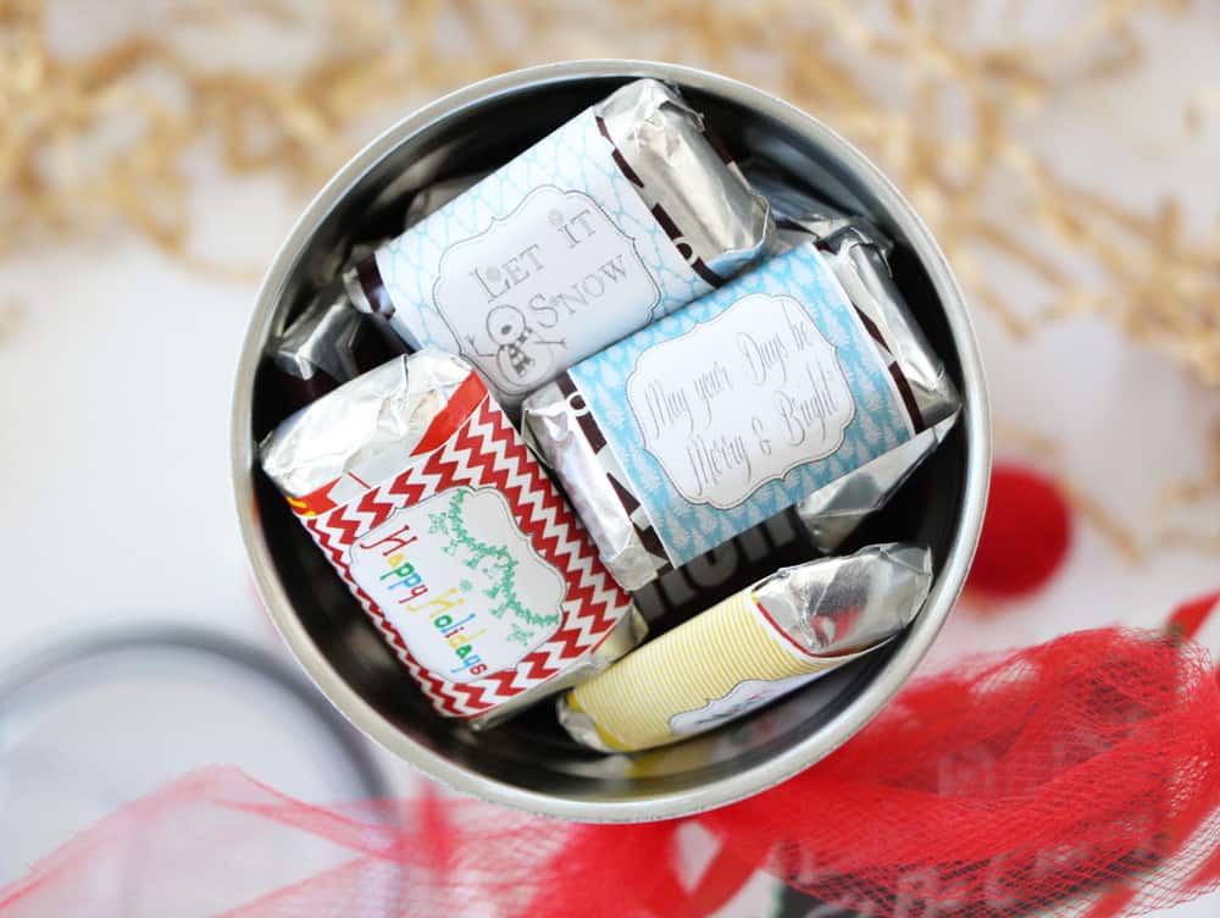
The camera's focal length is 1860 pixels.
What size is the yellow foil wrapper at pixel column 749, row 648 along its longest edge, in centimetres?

4.4

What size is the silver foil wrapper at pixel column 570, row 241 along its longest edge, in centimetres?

4.6

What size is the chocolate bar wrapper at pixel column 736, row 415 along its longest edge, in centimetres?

4.4

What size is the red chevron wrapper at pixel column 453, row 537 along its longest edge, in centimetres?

4.2

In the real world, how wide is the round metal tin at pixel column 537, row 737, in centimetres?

8.7

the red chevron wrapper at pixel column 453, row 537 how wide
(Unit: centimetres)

2.5

